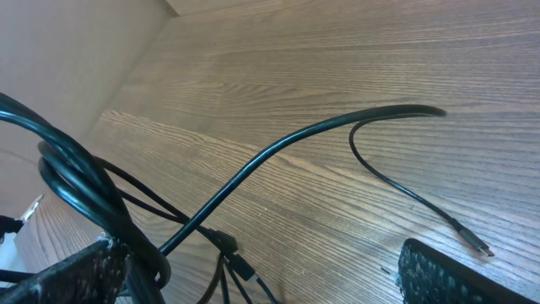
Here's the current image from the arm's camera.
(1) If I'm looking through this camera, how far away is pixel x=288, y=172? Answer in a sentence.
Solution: Measured from the camera, pixel x=288, y=172 is 39.0 centimetres away.
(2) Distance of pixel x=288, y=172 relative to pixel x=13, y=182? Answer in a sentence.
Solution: The direct distance between pixel x=13, y=182 and pixel x=288, y=172 works out to 78.1 centimetres.
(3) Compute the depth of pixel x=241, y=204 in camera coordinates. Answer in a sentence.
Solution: As far as I can tell, pixel x=241, y=204 is 40.4 centimetres from the camera.
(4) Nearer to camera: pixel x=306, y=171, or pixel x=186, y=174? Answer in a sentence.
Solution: Between pixel x=306, y=171 and pixel x=186, y=174, the one that comes first in depth is pixel x=306, y=171.
